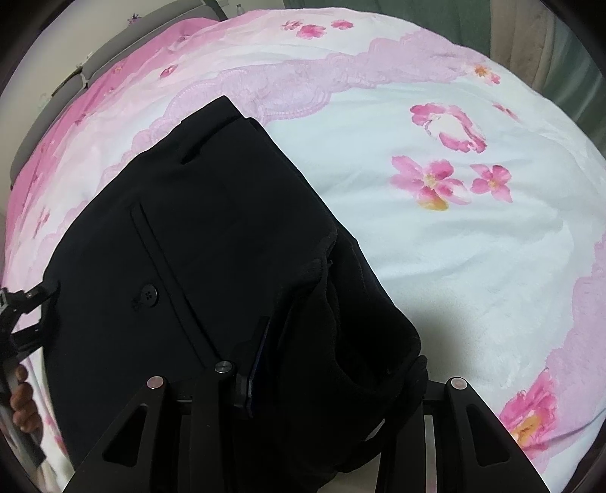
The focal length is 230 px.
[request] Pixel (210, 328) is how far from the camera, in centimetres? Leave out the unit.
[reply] 13.1
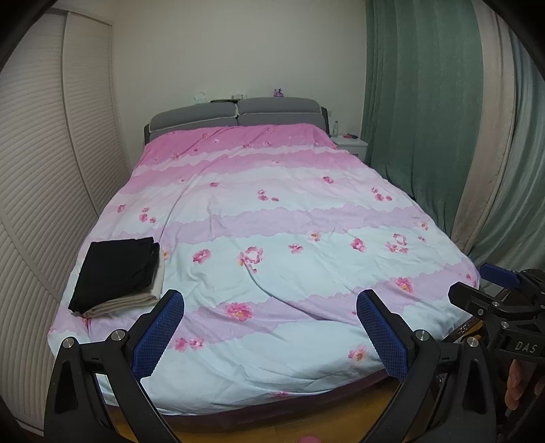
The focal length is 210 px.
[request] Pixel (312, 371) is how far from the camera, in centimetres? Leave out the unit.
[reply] 38.0
